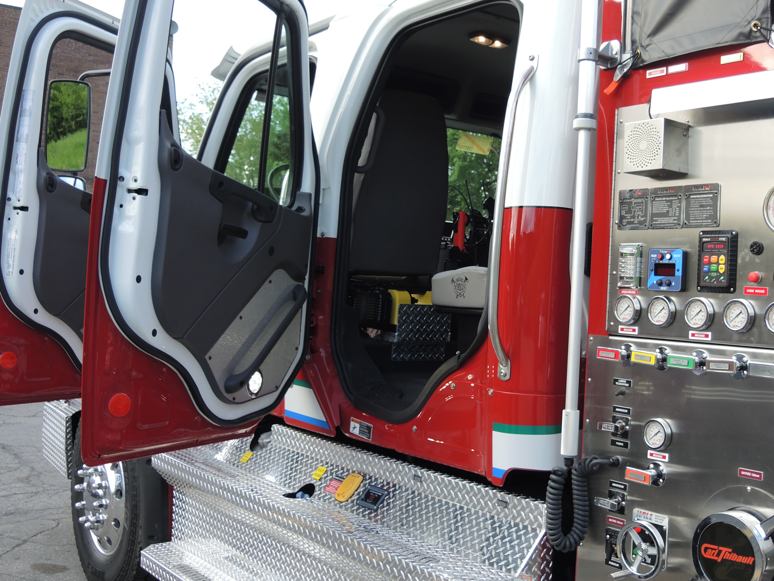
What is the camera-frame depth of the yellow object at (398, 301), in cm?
372.0
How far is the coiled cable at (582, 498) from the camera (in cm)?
203.0
